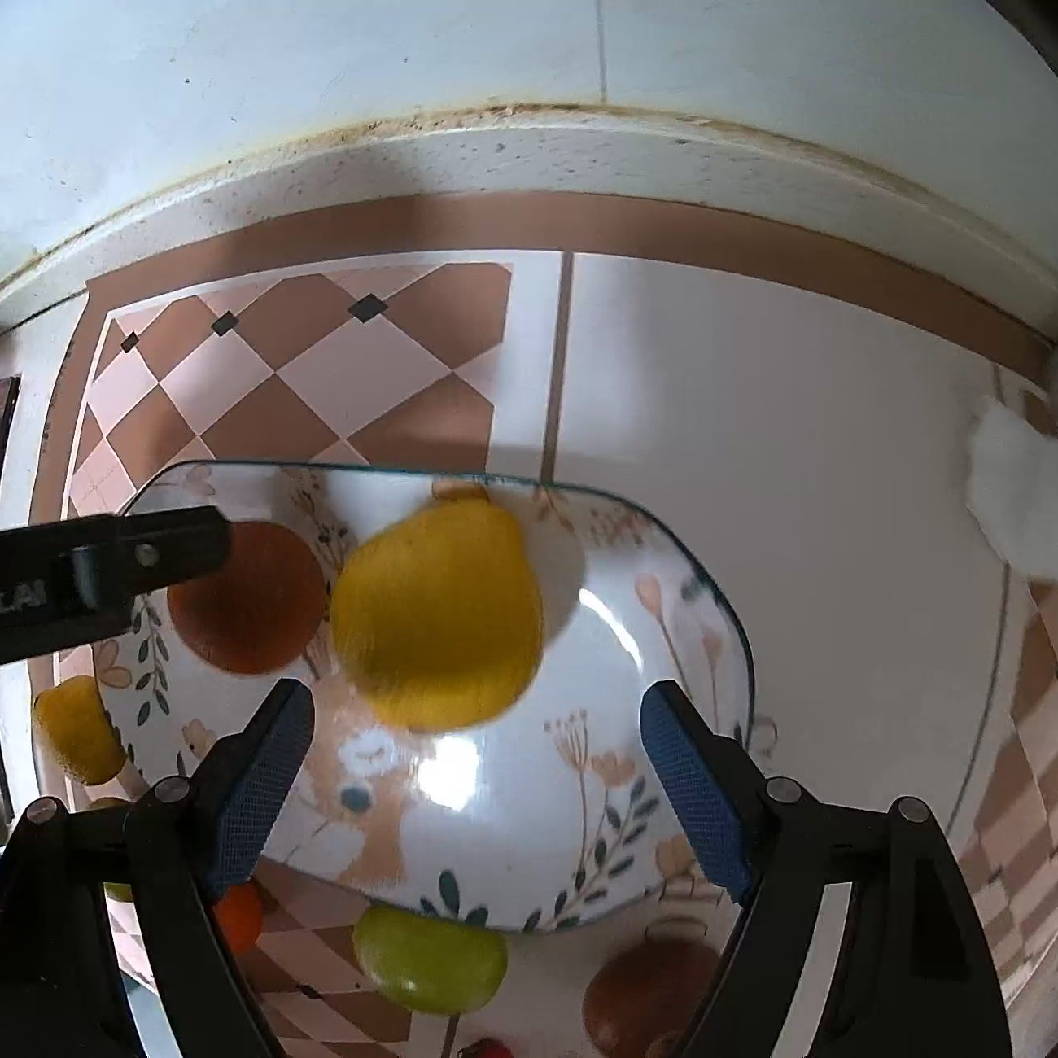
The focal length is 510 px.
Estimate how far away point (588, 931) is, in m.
0.169
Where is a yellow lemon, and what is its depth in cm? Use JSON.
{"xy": [439, 615], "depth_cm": 11.9}
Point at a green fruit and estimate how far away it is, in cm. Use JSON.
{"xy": [430, 961], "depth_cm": 13.9}
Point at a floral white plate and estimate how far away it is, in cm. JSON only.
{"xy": [642, 652], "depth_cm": 16.1}
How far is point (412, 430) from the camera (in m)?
0.193
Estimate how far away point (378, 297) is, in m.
0.199
